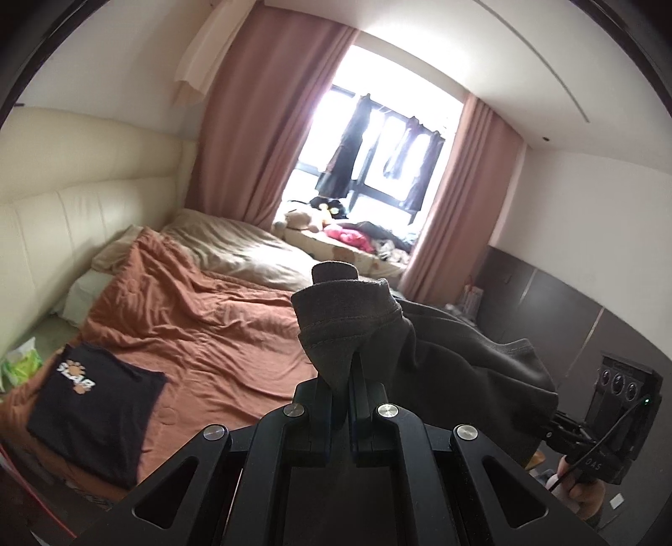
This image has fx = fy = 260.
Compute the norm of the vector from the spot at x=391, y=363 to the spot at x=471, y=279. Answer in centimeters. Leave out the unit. 238.1
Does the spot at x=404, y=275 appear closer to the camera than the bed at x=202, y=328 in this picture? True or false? False.
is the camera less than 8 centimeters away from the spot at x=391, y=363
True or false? False.
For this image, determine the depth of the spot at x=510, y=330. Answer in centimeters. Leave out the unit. 172.3
